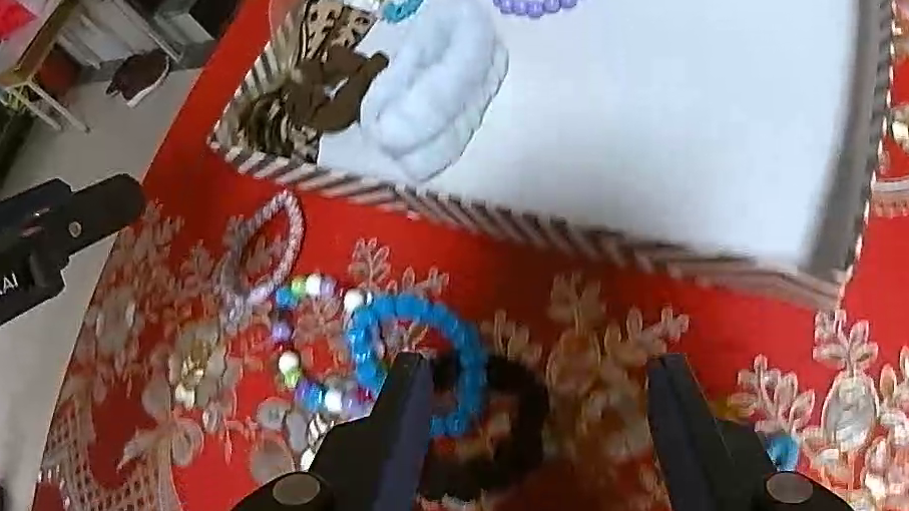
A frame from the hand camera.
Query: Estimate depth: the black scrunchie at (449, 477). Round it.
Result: 8 inches
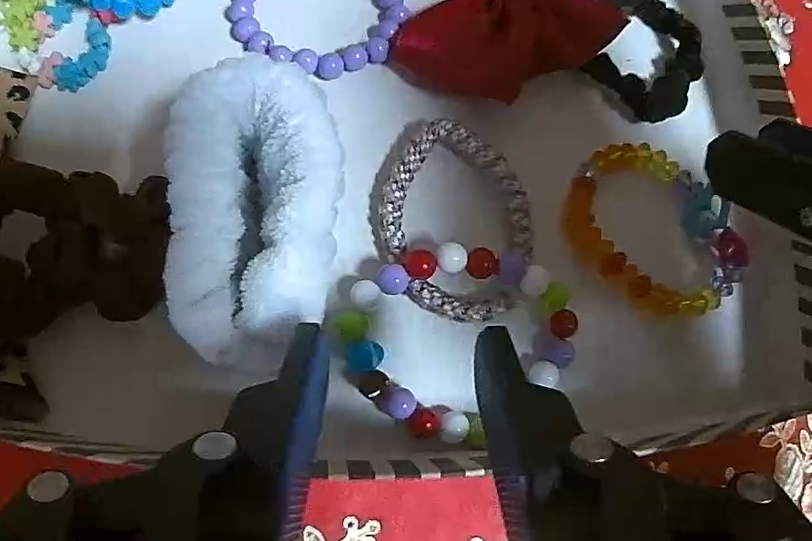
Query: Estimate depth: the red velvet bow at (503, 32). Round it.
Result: 8 inches
